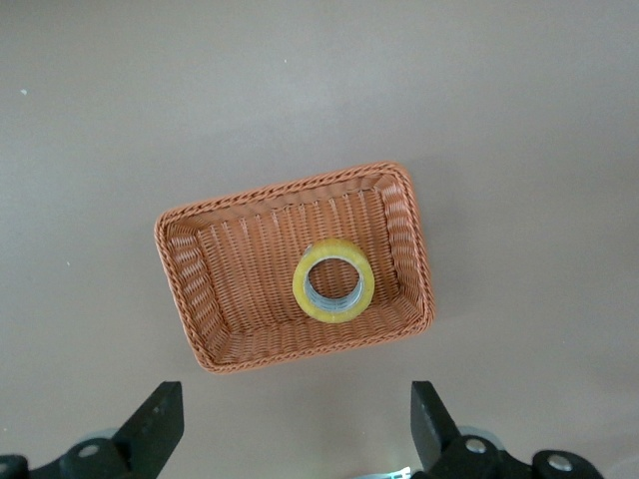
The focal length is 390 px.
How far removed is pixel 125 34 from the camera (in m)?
0.51

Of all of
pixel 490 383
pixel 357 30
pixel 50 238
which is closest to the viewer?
pixel 357 30

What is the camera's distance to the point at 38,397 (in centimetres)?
61.2

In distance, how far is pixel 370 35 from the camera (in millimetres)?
506

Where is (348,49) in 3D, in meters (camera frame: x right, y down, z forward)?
(0.035, -0.258, 0.510)

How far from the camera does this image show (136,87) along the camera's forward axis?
0.52 metres

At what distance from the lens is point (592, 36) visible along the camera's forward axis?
0.51 m

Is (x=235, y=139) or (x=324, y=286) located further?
(x=324, y=286)

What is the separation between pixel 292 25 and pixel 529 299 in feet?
1.69

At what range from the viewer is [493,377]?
605 millimetres

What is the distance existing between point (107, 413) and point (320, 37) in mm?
654

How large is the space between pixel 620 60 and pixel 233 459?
819 millimetres

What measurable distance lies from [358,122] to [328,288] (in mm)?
242

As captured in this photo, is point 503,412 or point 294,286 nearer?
point 294,286

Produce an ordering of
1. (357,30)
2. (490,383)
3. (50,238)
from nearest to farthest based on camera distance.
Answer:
(357,30) < (50,238) < (490,383)

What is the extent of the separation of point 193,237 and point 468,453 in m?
0.51

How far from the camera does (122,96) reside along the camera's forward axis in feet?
1.71

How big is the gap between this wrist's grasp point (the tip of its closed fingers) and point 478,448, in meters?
0.08

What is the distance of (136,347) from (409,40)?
0.59 m

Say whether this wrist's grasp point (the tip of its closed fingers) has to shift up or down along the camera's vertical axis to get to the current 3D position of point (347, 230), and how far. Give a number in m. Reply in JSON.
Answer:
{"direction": "up", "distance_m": 0.082}

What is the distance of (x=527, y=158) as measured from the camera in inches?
21.16

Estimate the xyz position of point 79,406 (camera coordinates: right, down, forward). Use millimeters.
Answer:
(-390, 261, 615)

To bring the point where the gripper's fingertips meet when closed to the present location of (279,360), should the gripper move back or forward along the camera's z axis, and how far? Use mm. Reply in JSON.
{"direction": "forward", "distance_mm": 372}

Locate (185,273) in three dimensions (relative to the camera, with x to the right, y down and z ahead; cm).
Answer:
(-19.1, 4.2, 53.6)

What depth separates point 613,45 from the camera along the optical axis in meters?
0.51

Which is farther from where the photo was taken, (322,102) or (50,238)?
(50,238)

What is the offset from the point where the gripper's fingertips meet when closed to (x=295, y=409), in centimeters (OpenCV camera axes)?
(-3.4, 20.2, 45.0)
